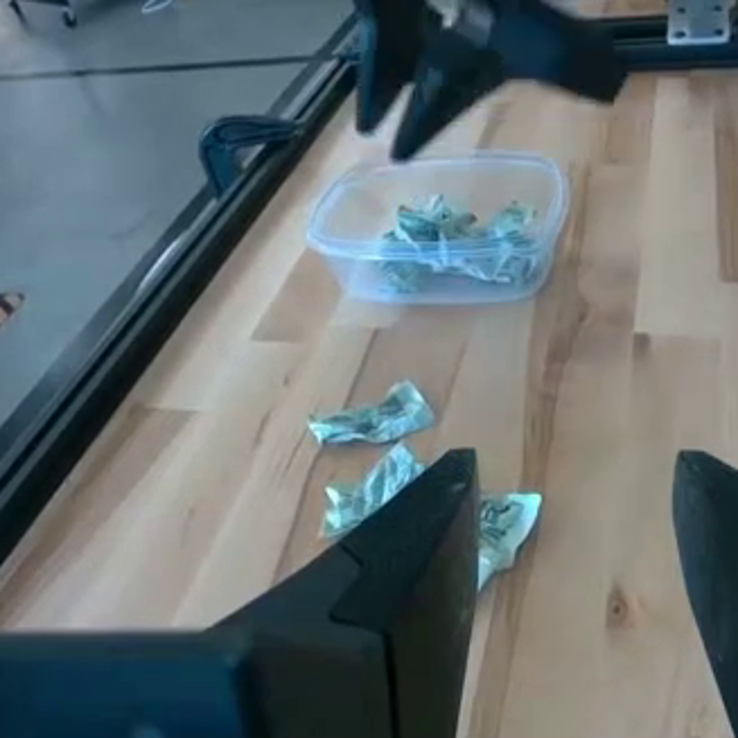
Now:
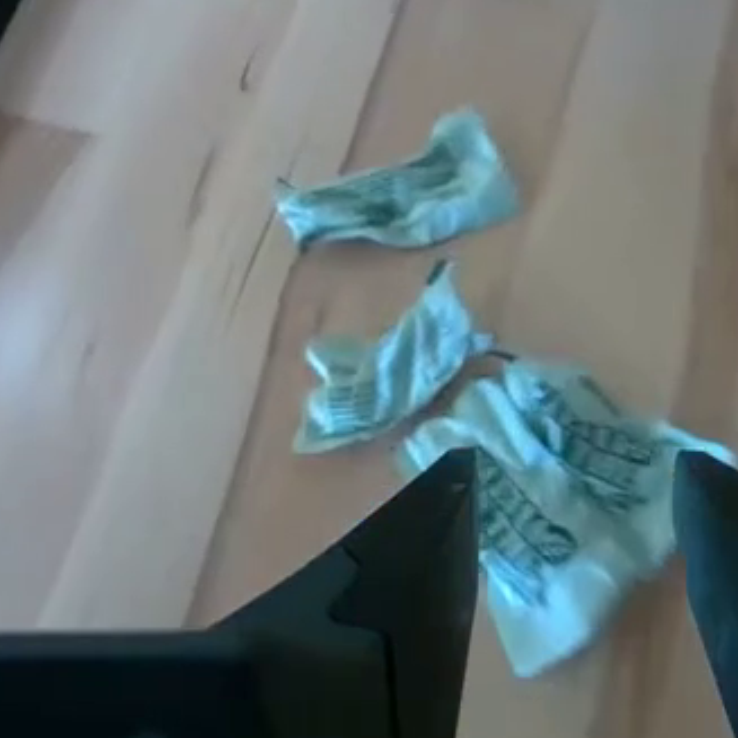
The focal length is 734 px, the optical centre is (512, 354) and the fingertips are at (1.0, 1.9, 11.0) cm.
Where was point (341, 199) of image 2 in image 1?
[344, 421]
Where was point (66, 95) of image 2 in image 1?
[183, 395]
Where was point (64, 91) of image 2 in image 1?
[181, 393]
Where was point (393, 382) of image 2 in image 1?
[374, 493]
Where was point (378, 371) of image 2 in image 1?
[364, 491]
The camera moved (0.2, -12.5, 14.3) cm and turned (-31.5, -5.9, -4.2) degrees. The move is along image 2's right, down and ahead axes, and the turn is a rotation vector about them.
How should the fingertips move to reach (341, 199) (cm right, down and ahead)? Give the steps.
Match in image 1: (344, 421)
Lens distortion: small
Without the rotation = (344, 421) rotated by (31.5, 5.9, 4.2) degrees = (421, -17)
Shift in y = -17 − 199 = -216 px
Pixels from centre = -17 − 354 = -371 px
Depth = (focal length × move down − pixels from centre × move ahead) / shift = (734 × (-12.5) − (-371) × 14.3) / (-216) = (-9175 − (-5305.3)) / (-216) = -3869.7 / (-216) = 17.9 cm
Right of the camera = (x − centre x) × depth / focal length = (341 − 512) × 17.9 / 734 = -4.2 cm
Down from the camera = (y − centre y) × depth / focal length = (199 − 354) × 17.9 / 734 = -3.8 cm
Offset = (right, down, depth) − fingertips = (-4.2, -3.8, 17.9) − (1.0, 1.9, 11.0) = (-5.2, -5.7, 6.9) cm
Is that point where the fingertips would close? no
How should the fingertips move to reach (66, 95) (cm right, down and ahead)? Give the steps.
Match in image 1: (183, 395)
Lens distortion: small
Without the rotation = (183, 395) rotated by (31.5, 5.9, 4.2) degrees = (247, -59)
Shift in x = 247 − 66 = 181 px
Pixels from centre = 247 − 512 = -265 px
Depth = (focal length × move right − pixels from centre × move ahead) / shift = (734 × 0.2 − (-265) × 14.3) / 181 = (146.8 − (-3789.5)) / 181 = 3936.3 / 181 = 21.7 cm
Right of the camera ≈ -13.3 cm
Down from the camera ≈ -7.8 cm
Offset = (right, down, depth) − fingertips = (-13.3, -7.8, 21.7) − (1.0, 1.9, 11.0) = (-14.3, -9.7, 10.7) cm
Is that point where the fingertips would close? no
